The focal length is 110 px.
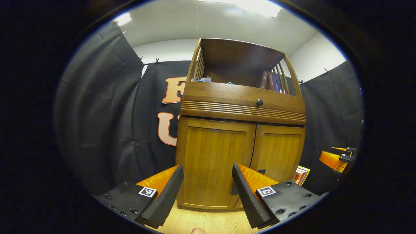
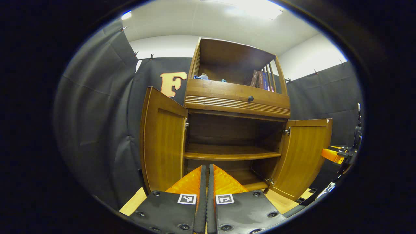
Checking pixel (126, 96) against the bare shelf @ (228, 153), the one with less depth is the bare shelf @ (228, 153).
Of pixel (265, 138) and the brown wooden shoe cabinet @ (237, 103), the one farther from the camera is pixel (265, 138).
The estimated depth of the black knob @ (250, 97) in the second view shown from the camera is 43.5 cm.
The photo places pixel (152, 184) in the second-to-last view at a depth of 7.7 cm.
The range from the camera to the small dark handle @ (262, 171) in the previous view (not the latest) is 31.5 cm.
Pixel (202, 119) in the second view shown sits 75.8 cm from the camera.
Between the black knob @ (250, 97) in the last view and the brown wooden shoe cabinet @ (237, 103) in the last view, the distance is 7.3 cm.
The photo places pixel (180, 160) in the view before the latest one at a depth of 35.4 cm.
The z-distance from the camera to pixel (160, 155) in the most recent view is 20.9 cm.
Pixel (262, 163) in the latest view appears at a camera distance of 64.9 cm.
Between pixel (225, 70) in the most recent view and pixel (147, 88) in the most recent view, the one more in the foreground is pixel (147, 88) in the most recent view.
